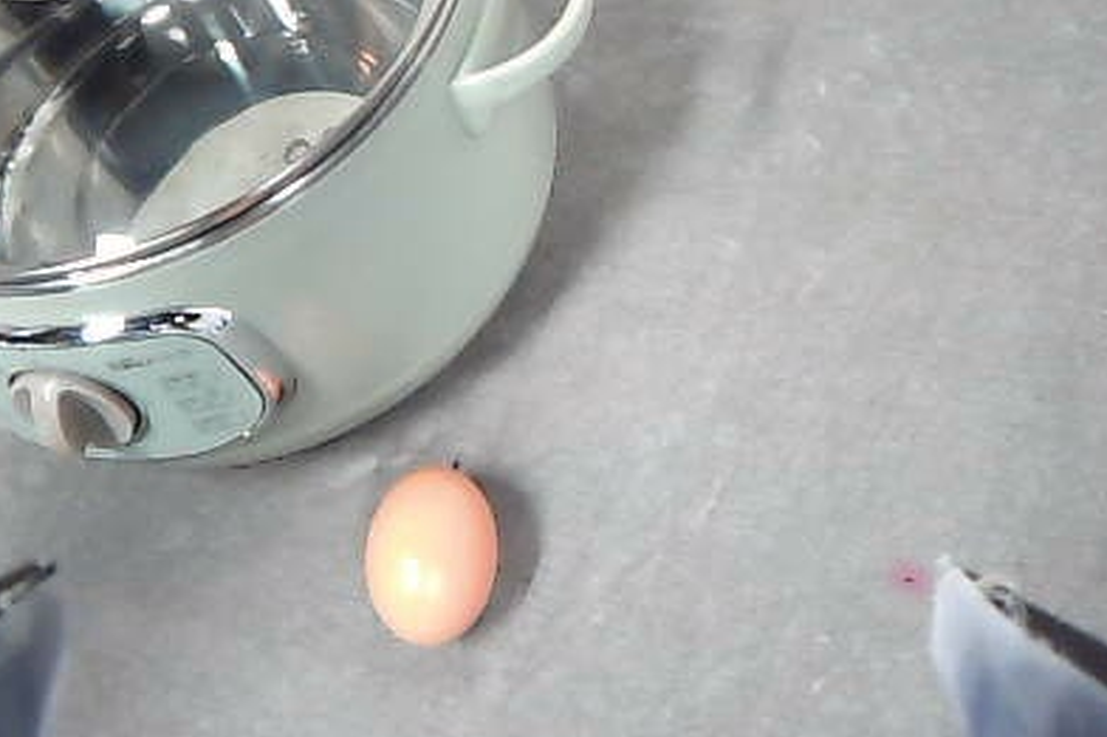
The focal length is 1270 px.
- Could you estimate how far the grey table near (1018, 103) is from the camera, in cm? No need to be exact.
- 47 cm or so.
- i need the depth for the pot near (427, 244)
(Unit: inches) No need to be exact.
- 16 in.
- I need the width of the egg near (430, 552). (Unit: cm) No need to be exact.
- It's about 4 cm across.
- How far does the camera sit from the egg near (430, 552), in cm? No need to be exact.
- 40 cm.
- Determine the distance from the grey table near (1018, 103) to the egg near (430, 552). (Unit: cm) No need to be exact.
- Best guess: 27 cm.
